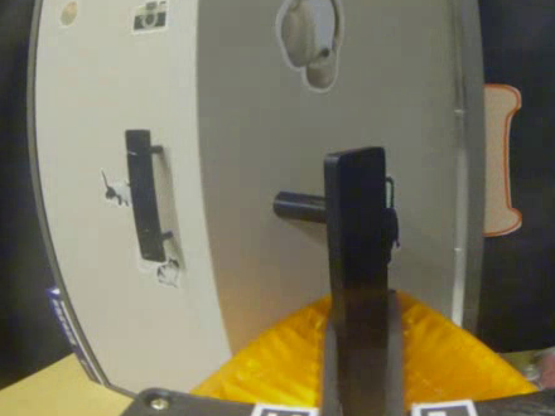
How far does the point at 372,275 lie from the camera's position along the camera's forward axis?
0.411ft

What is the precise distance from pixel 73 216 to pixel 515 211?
0.306 meters

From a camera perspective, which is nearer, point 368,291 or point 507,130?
point 368,291

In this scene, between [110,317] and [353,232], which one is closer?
[353,232]

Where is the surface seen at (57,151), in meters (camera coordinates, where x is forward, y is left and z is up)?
(0.214, 0.133, 0.029)

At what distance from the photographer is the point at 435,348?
0.346 ft

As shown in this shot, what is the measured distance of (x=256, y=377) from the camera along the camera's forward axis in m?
0.102

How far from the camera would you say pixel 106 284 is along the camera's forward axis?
0.741ft

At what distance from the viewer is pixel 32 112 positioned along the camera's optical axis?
0.215m

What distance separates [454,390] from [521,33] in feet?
0.919

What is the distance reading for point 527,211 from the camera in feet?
0.882

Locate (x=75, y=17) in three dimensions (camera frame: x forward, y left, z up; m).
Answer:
(0.188, 0.124, 0.113)

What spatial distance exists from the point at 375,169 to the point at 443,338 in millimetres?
64

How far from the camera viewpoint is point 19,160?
0.393 m

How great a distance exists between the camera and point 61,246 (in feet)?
0.764

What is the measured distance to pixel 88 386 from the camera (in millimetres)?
465

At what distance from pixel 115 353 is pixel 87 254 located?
8.4cm

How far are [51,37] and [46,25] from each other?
0.037 ft

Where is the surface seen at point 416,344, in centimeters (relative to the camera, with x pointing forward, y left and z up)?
(11.0, -3.8, -4.8)

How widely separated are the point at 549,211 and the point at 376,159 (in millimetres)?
228
